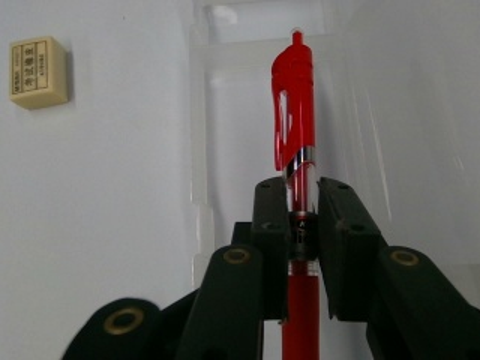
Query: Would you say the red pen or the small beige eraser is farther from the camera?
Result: the small beige eraser
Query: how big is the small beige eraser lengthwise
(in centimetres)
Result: About 3.5 cm, I think.
